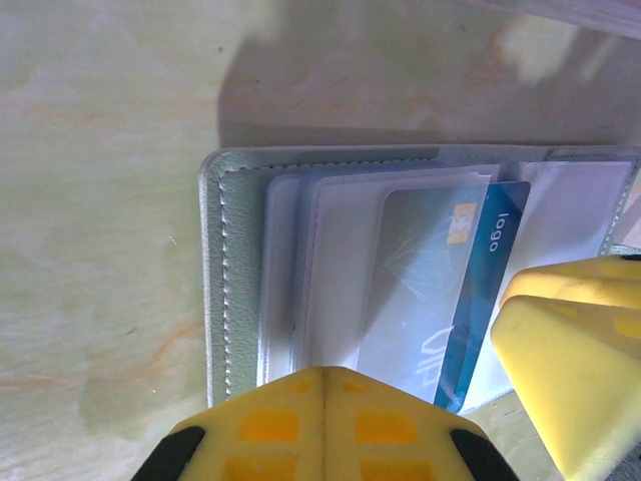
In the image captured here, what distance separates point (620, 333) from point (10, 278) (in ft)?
0.375

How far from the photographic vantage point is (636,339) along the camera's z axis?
0.077m

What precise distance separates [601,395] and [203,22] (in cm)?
10.0

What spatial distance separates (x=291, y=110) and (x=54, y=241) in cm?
4.8

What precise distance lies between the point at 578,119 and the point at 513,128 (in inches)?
1.24

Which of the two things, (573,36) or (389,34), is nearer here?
(389,34)

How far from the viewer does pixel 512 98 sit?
0.106 meters

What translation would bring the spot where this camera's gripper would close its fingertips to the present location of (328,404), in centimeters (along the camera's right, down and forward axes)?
(0.0, 0.0, -2.3)

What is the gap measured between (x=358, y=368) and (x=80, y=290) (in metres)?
0.066

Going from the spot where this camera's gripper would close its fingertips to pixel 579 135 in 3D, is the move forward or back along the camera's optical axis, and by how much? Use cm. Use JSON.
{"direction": "forward", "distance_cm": 3.3}

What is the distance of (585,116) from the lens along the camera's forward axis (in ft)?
0.413

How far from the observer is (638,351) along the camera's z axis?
2.88 inches

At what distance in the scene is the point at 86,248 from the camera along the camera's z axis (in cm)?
6.9

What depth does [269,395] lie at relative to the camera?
0.249 feet

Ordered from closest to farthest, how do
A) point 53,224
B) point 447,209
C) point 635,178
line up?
point 53,224 < point 447,209 < point 635,178

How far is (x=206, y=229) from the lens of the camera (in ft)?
0.254

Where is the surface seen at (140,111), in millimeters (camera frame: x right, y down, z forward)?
(-30, -21, 65)

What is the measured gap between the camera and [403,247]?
0.305ft

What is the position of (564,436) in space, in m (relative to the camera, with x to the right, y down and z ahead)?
(0.052, 0.041, 0.082)

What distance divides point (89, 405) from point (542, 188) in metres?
0.130

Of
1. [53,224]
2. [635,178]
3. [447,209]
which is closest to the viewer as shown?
[53,224]

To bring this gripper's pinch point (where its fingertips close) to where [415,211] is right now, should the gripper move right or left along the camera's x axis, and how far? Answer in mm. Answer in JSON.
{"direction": "right", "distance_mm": 21}

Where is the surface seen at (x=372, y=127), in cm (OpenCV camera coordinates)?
(1.2, -2.5, 8.8)

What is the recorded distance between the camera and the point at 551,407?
8.6 centimetres

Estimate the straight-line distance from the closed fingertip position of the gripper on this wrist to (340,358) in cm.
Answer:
0.4

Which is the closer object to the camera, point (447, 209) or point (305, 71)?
point (305, 71)
